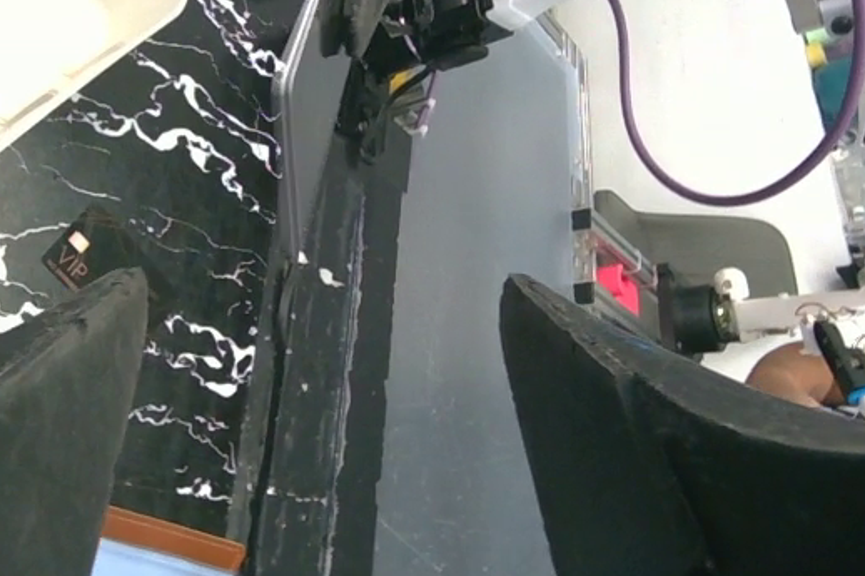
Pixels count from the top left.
To back the gripper away from the dark card seen at <94, 251> along the image's horizontal axis, should it move left or right?
A) right
B) left
A
Would moving the gripper ahead by 20 cm carry its fingertips past the dark card seen at <94, 251>?
A) Yes
B) No
A
